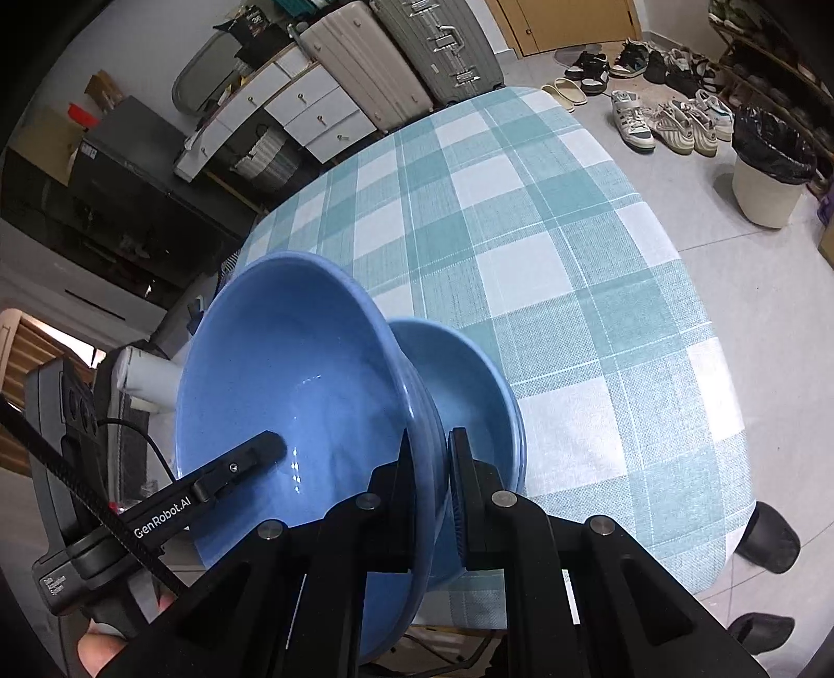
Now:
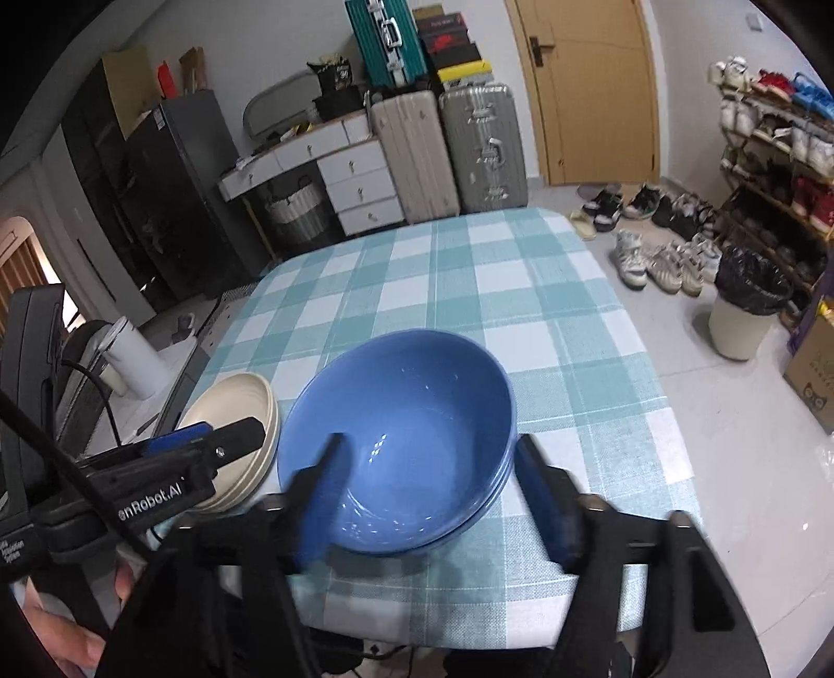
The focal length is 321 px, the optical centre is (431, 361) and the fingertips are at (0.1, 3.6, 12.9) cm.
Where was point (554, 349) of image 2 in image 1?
[565, 269]
